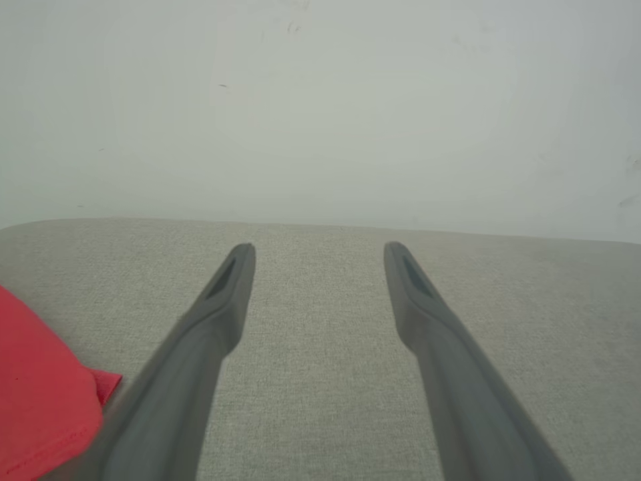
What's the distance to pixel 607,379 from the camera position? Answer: ~10.3 inches
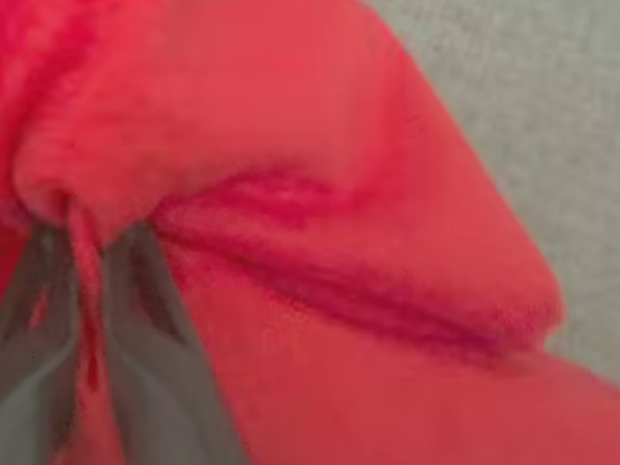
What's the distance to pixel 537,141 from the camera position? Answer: ~7.6 inches
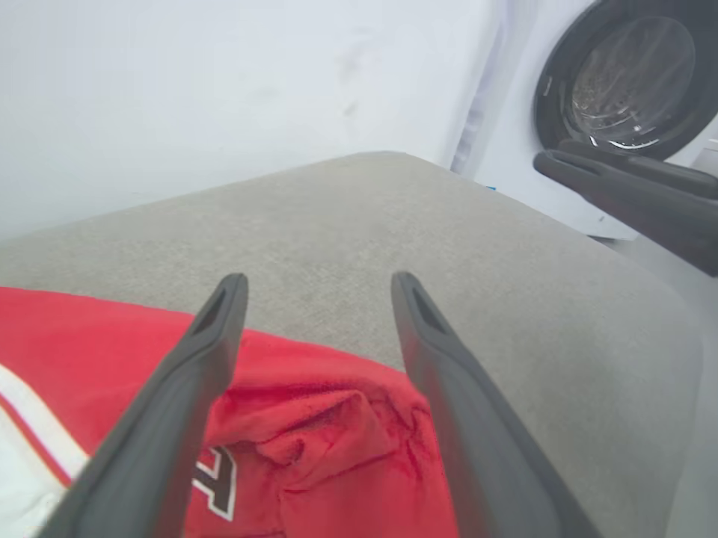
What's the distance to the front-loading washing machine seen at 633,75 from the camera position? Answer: ~37.0 inches
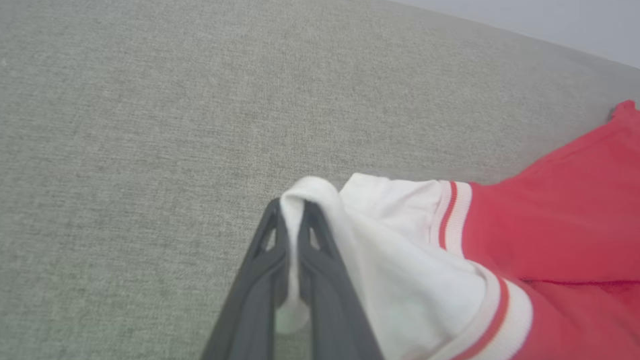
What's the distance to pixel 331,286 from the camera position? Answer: ~2.8 inches
